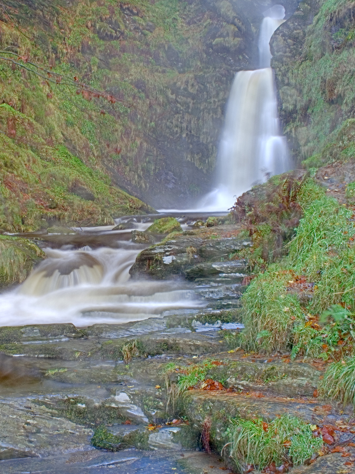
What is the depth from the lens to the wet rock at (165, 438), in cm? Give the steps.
Opposite edges: (148, 444), (181, 444)
Actual size across the view ≈ 27.9 cm
Apparent size = 181 − 148 = 33 px
Focal length ≈ 410 px
Distance from the camera = focal length × actual size / apparent size = 410 × 27.9 / 33 = 346.6 cm
